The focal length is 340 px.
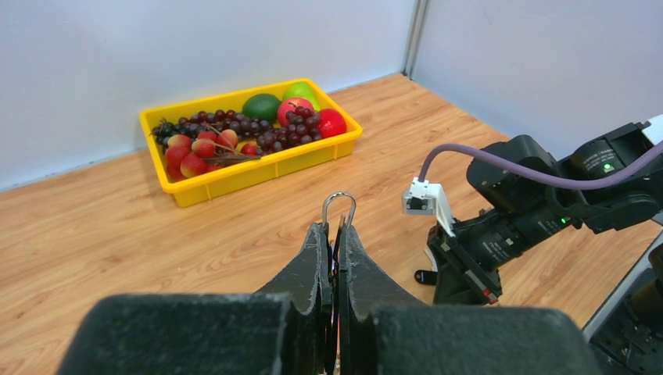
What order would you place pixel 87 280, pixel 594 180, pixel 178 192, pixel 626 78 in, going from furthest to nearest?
pixel 626 78 > pixel 178 192 > pixel 87 280 > pixel 594 180

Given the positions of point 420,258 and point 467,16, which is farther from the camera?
point 467,16

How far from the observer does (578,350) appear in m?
0.032

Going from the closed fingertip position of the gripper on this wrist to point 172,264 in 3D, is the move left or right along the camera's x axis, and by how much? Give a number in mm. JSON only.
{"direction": "left", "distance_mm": 239}

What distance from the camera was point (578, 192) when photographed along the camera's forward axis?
0.305m

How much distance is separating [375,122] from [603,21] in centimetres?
46.9

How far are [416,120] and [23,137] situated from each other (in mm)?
767

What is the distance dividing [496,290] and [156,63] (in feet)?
2.185

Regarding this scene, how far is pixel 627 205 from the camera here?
0.288 metres

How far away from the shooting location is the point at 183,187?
20.45 inches

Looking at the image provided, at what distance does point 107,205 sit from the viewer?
1.831ft

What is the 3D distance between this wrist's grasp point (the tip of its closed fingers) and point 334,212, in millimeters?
435

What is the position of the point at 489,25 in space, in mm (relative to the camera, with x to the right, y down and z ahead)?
(360, -394, 797)

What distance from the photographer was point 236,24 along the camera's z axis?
0.665 metres

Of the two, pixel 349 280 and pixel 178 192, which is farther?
pixel 178 192

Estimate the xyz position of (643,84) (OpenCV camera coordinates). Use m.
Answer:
(0.560, -0.194, 0.613)

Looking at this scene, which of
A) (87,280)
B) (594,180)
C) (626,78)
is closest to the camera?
(594,180)

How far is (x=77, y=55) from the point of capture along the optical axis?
1.783 feet

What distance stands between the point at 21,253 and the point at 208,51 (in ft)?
1.495

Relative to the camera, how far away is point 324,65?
0.851 m

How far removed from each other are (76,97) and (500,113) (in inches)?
35.84

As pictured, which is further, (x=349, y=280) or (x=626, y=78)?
(x=626, y=78)

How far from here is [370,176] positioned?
65.8 cm

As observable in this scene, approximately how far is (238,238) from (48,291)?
25.2 cm

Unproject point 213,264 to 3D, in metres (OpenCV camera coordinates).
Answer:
(-0.182, 0.108, 0.494)

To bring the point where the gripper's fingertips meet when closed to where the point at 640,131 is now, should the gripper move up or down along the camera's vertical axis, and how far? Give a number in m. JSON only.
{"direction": "up", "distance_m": 0.069}

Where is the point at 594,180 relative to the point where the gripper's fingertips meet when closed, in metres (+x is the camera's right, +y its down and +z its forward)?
(0.222, -0.026, 0.138)
